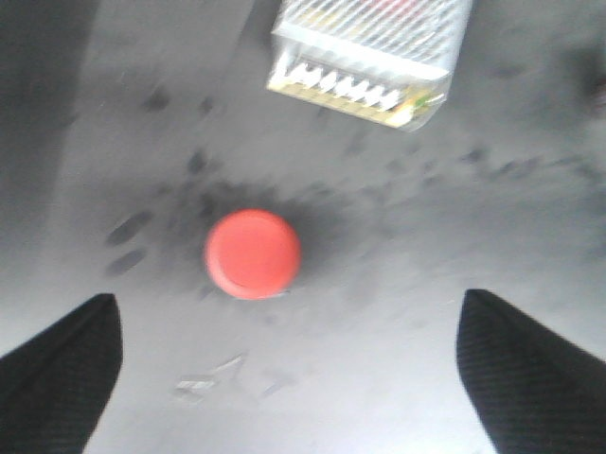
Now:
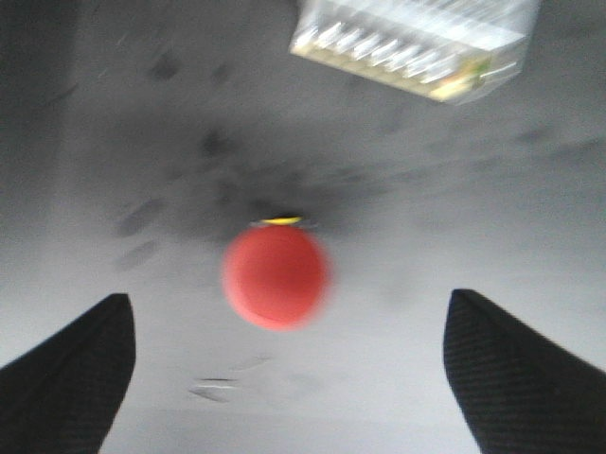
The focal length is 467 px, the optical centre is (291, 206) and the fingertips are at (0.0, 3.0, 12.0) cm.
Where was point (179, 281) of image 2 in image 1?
[164, 284]
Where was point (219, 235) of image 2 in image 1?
[201, 243]
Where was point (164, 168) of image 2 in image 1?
[153, 185]
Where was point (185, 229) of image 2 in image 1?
[170, 237]
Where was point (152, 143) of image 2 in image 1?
[143, 163]
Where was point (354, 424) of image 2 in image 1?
[325, 417]
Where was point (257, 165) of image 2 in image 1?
[236, 182]
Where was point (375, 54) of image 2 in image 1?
[337, 88]
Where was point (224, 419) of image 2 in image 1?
[206, 415]
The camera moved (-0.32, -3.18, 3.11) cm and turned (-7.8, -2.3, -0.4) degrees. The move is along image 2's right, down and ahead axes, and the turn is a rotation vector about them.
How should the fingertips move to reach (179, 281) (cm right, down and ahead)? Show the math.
Match in image 1: (164, 284)
Lens distortion: small
Corrected for the turn = (164, 284) rotated by (7.8, 2.3, 0.4) degrees = (185, 218)
Parallax in y = 218 - 281 = -63 px
Pixels from centre = 218 - 206 = 12 px
Depth = (focal length * move down - pixels from centre * move ahead) / parallax = (467 * (-3.18) - 12 * 3.11) / (-63) = (-1485.06 - 37.32) / (-63) = -1522.38 / (-63) = 24.2 cm
Right of the camera = (x - centre x) * depth / focal length = (179 - 291) * 24.2 / 467 = -5.8 cm
Down from the camera = (y - centre y) * depth / focal length = (281 - 206) * 24.2 / 467 = 3.9 cm
From the fingertips = (right, down, depth) - fingertips = (-5.8, 3.9, 24.2) - (0.0, 3.0, 12.0) = (-5.8, 0.9, 12.2) cm
Between the fingers? no
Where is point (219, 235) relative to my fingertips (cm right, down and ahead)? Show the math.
Match in image 1: (201, 243)
Lens distortion: small
Corrected for the turn = (201, 243) rotated by (7.8, 2.3, 0.4) degrees = (220, 179)
Parallax in y = 179 - 235 = -56 px
Pixels from centre = 179 - 206 = -27 px
Depth = (focal length * move down - pixels from centre * move ahead) / parallax = (467 * (-3.18) - (-27) * 3.11) / (-56) = (-1485.06 - (-83.97)) / (-56) = -1401.09 / (-56) = 25.0 cm
Right of the camera = (x - centre x) * depth / focal length = (219 - 291) * 25.0 / 467 = -3.9 cm
Down from the camera = (y - centre y) * depth / focal length = (235 - 206) * 25.0 / 467 = 1.6 cm
From the fingertips = (right, down, depth) - fingertips = (-3.9, 1.6, 25.0) - (0.0, 3.0, 12.0) = (-3.9, -1.4, 13.0) cm
Between the fingers? no
